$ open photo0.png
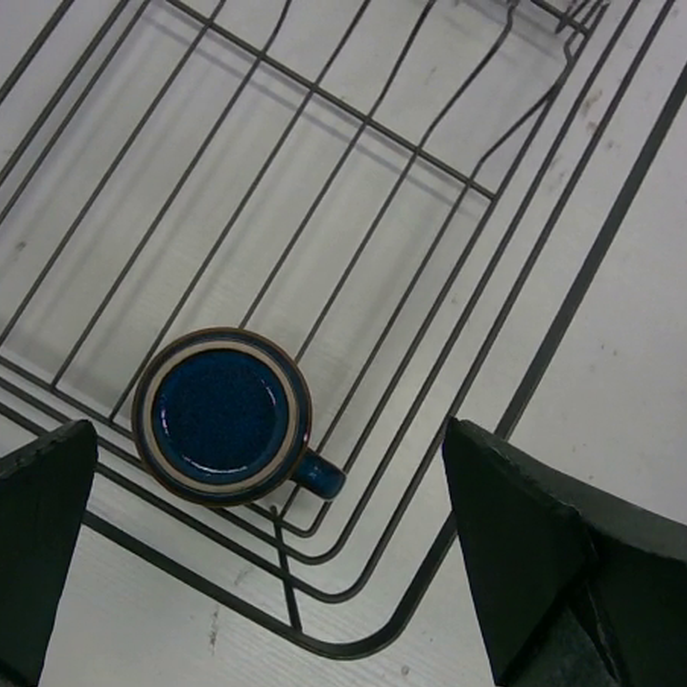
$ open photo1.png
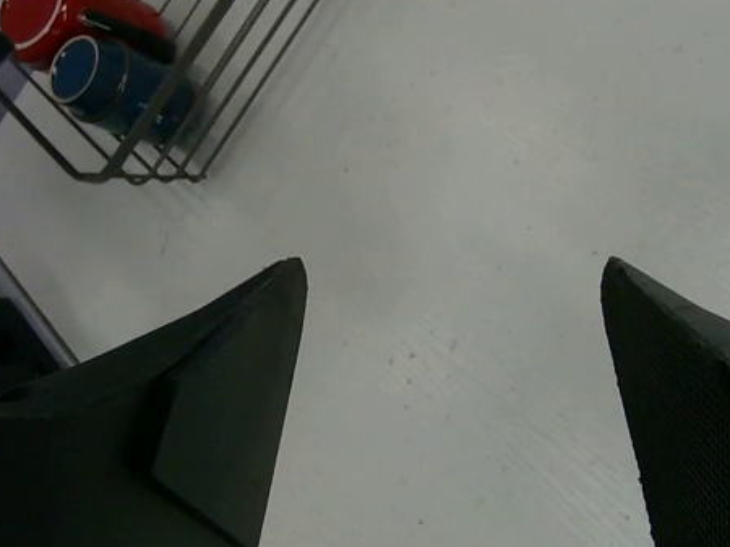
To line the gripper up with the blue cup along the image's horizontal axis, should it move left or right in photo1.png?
left
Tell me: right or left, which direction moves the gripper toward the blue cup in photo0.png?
left
